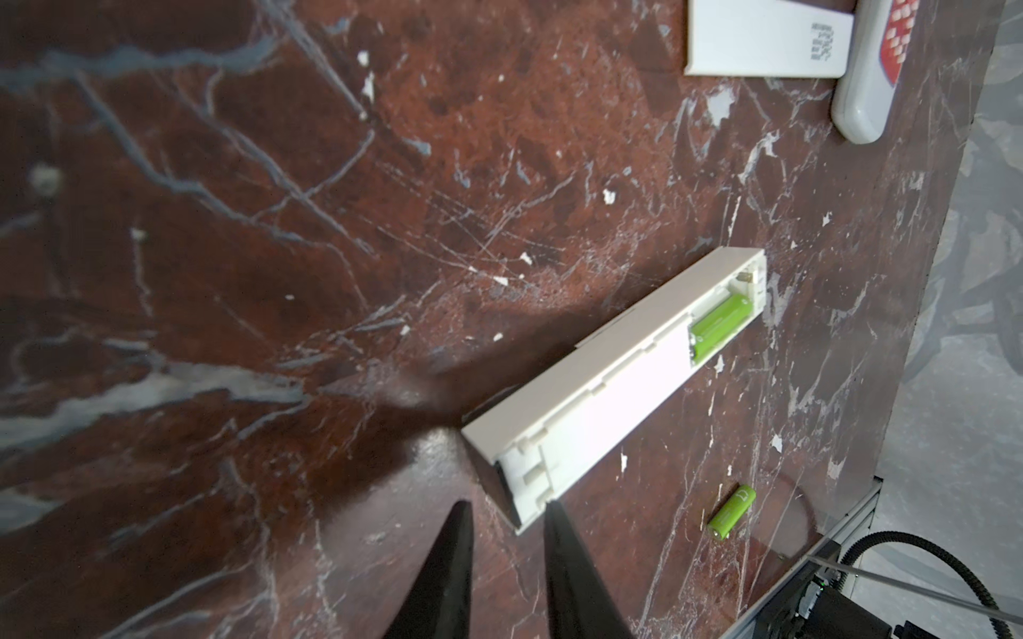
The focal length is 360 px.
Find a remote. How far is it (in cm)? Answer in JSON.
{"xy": [608, 386], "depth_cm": 11.5}
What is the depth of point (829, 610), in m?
0.349
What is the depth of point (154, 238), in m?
0.070
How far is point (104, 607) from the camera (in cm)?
7.6
